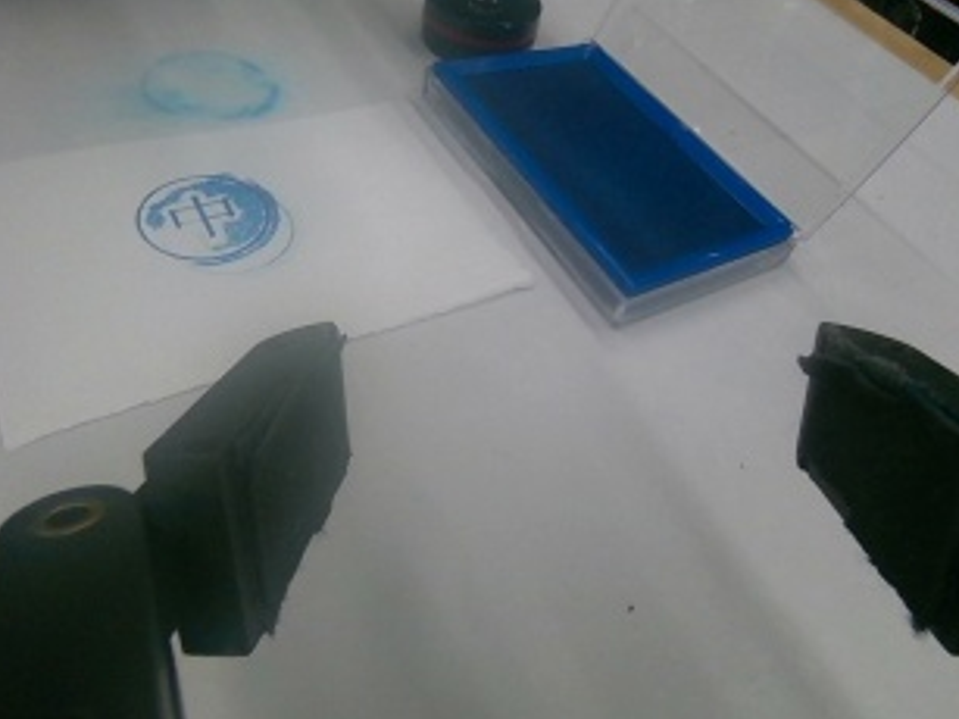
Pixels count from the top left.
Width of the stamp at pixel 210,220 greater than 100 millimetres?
No

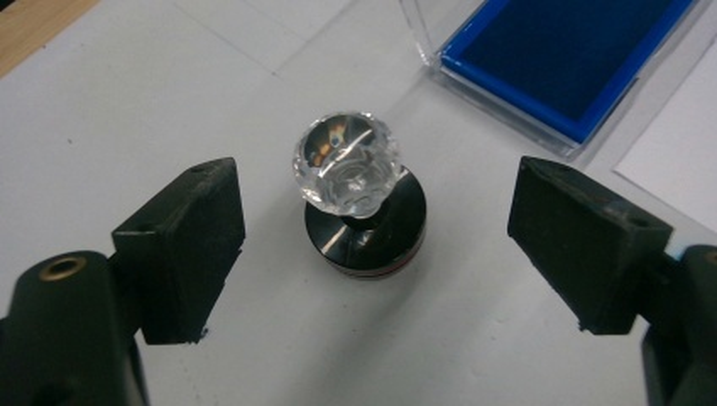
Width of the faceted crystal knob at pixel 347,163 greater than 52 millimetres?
No

